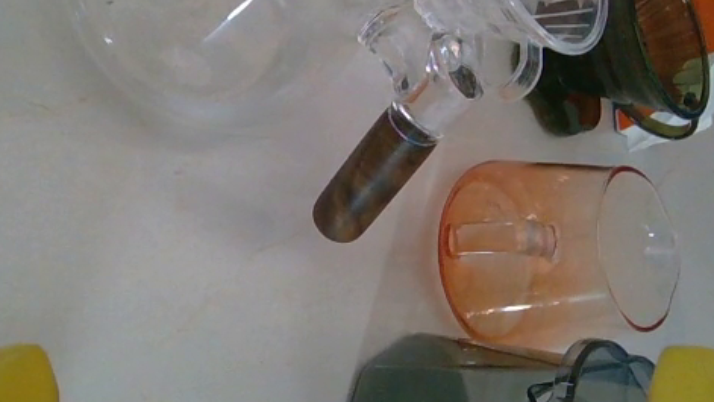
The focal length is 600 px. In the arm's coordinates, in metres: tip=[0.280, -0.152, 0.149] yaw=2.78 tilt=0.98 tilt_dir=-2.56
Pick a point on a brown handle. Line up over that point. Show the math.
Brown handle: pixel (394, 147)
Where the gripper would land: (81, 355)
Gap right in the image ≈ 0.064 m
Gap up in the image ≈ 0.062 m
Image right, in the arm's axes = (cos(yaw), sin(yaw)) = (cos(2.78), sin(2.78)) = (-0.935, 0.354)
Image up, in the arm's axes = (-sin(yaw), cos(yaw)) = (-0.354, -0.935)
Move = gap right × image right + gap up × image up = 0.064 × (-0.935, 0.354) + 0.062 × (-0.354, -0.935) = (-0.082, -0.035) m
Goal = tip + move = (0.280, -0.152) + (-0.082, -0.035) = (0.198, -0.187) m
Distance to move = √((-0.082)² + (-0.035)²) = 0.089 m
Lined up before the move (within 0.02 m)? 0.089 ≥ 0.02, so no
